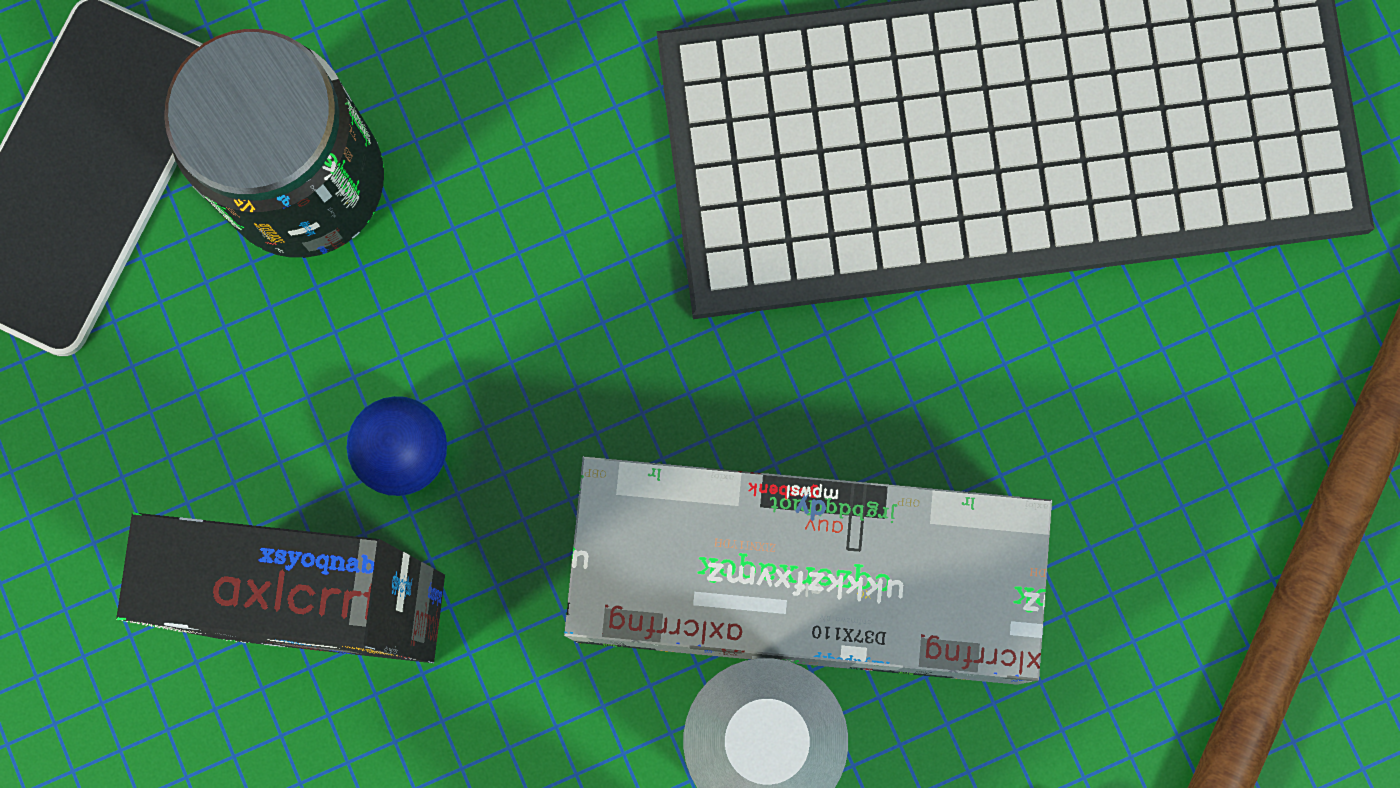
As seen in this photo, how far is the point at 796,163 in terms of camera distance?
99.2 centimetres

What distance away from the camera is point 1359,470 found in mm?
959

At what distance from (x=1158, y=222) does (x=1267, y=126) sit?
0.065m

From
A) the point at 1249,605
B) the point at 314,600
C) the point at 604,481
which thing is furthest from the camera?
the point at 1249,605

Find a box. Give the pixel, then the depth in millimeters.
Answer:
(809,571), 908 millimeters

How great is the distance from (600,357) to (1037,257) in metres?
0.197

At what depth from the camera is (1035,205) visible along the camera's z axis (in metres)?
0.988

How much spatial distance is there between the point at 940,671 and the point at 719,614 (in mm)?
92

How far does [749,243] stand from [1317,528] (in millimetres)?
272

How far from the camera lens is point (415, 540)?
0.988m

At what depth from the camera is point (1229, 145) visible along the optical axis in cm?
99.0

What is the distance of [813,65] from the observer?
1001 mm

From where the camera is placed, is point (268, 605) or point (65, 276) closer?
point (268, 605)

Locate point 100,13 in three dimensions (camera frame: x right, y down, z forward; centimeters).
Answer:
(-27.0, -17.2, 101.8)

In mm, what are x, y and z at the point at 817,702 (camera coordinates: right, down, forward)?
(44, 115, 839)

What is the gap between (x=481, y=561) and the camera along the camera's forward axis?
0.986 meters

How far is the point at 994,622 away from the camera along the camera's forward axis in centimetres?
90.4

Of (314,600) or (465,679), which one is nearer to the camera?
(314,600)
